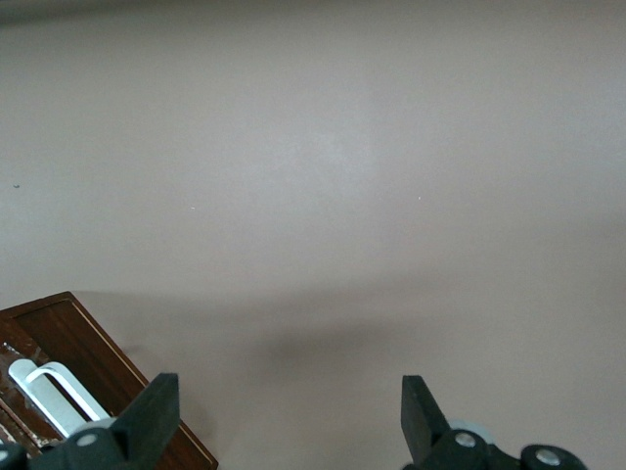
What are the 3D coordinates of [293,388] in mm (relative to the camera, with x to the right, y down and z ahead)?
(-36, 241, 616)

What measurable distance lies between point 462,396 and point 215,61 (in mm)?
653

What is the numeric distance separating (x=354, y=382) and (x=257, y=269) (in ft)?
0.793

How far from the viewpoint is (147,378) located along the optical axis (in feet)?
1.991

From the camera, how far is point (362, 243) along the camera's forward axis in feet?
1.951

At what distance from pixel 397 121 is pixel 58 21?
0.519 meters

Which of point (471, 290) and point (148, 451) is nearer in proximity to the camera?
point (148, 451)

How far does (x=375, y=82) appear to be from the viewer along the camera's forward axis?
0.561 meters

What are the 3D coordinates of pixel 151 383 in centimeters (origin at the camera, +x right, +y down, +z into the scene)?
(-5.8, 5.0, 13.3)

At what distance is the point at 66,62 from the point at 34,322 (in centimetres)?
37.6

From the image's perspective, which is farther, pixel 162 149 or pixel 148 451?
pixel 162 149

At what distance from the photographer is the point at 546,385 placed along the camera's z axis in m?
0.619

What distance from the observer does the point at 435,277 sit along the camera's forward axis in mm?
598

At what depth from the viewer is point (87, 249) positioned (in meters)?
0.592

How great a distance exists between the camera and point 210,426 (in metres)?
0.627

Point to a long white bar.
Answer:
(55, 393)

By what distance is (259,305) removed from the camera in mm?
606
